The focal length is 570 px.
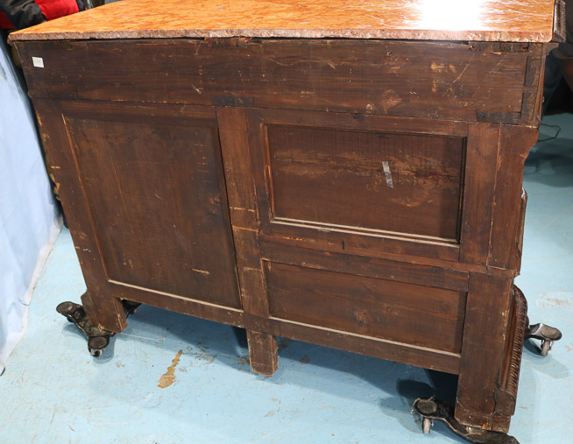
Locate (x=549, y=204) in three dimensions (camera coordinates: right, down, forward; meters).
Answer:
(1.22, -0.08, 2.66)

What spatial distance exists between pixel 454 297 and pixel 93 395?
1.15m

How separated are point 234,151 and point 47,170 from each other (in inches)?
58.6

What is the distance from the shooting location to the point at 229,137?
1474mm

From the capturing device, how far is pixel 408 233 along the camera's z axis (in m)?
1.43

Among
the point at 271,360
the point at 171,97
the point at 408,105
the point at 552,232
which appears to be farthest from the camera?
the point at 552,232

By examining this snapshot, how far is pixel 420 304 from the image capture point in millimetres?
1499

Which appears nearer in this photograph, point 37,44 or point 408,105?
point 408,105

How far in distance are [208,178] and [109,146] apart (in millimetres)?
328

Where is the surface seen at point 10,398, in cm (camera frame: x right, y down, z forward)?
(-87, 55, 180)

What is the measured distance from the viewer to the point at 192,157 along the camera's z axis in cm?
157

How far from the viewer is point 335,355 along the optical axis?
1912 mm

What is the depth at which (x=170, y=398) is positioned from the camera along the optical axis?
177 cm

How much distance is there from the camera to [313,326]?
167 cm

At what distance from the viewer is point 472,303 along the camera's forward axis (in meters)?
1.42

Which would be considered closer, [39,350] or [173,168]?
[173,168]

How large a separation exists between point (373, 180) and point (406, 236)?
0.53 feet

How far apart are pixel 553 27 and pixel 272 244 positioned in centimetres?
85

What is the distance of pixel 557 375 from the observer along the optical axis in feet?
5.77

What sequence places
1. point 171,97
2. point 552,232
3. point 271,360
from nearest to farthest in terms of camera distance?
point 171,97 → point 271,360 → point 552,232

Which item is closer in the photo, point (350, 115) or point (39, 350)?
point (350, 115)

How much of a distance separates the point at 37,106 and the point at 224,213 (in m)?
0.65

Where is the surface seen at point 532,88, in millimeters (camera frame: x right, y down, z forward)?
(491, -266, 1148)
